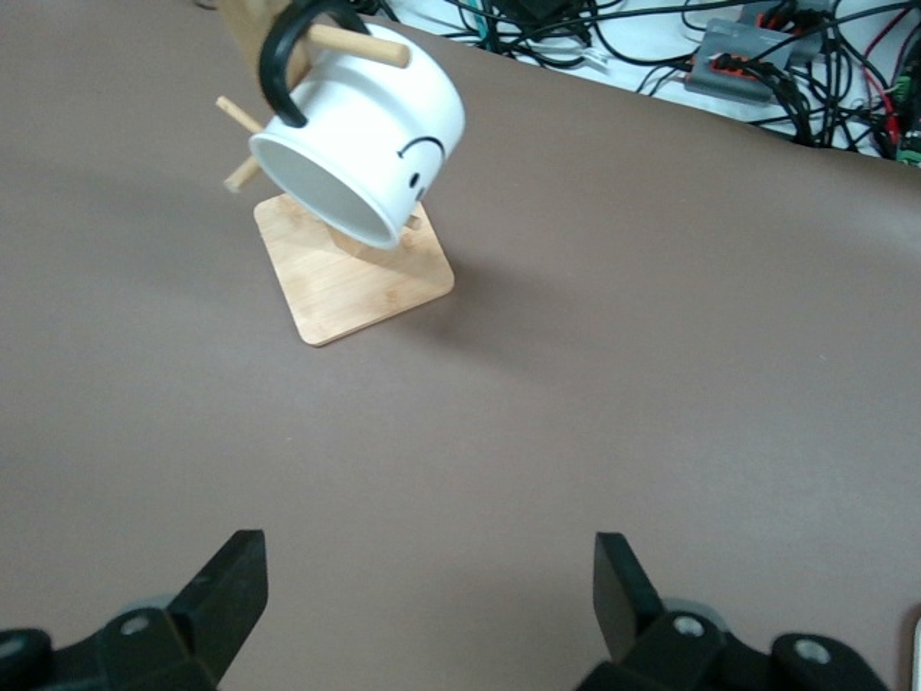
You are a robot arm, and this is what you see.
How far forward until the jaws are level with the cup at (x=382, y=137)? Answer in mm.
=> 129 mm
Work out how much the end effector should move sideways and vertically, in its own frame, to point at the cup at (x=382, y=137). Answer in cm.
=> Left by 3.2 cm / up by 15.9 cm
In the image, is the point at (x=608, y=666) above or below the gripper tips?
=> Below
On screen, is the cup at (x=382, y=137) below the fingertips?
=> No
